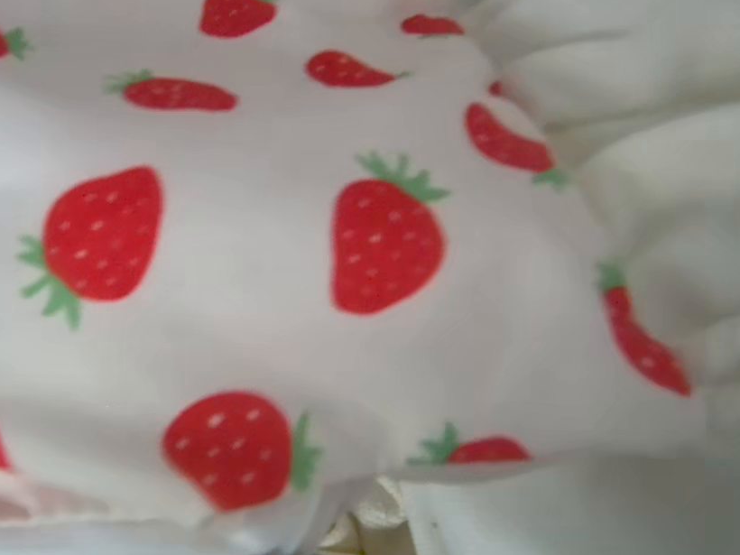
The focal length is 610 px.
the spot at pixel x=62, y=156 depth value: 8.3 cm.
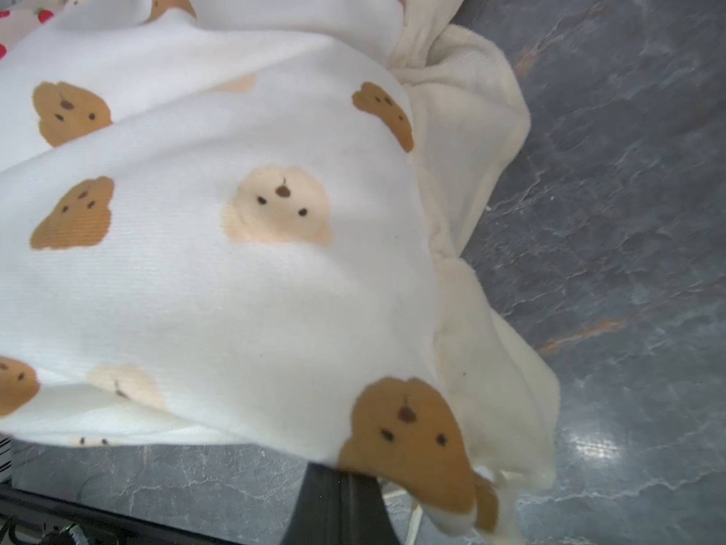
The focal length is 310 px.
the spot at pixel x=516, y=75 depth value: 21.7 cm.
